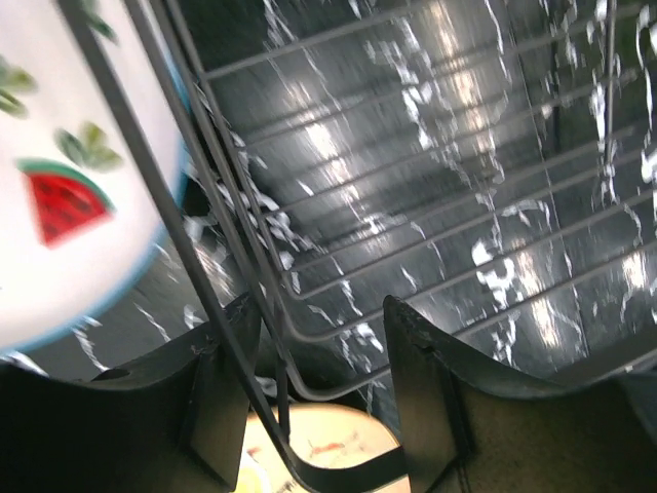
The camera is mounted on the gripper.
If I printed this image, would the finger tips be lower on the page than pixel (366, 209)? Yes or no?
Yes.
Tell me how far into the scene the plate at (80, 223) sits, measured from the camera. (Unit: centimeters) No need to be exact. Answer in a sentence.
The camera is 17 cm from the plate at (80, 223).
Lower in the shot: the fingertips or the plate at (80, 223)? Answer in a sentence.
In the shot, the fingertips appear lower than the plate at (80, 223).
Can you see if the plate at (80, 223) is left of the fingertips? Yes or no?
yes
